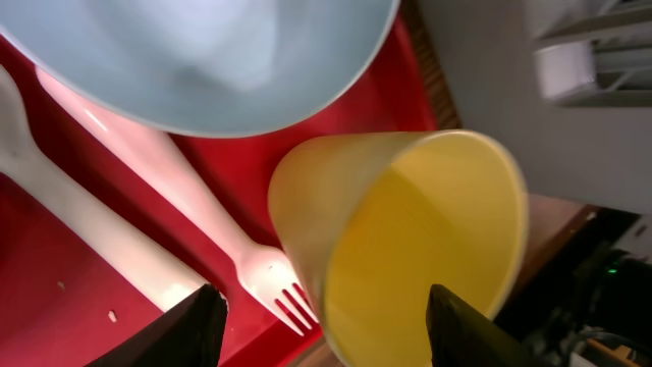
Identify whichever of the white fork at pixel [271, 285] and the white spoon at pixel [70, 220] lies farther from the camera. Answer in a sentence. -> Of the white fork at pixel [271, 285] and the white spoon at pixel [70, 220], the one farther from the camera is the white fork.
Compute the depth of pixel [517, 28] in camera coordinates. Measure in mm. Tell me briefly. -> The range from the camera to pixel [517, 28] is 135 millimeters.
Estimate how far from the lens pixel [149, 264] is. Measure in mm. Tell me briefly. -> Pixel [149, 264] has a depth from the camera of 139 millimeters.
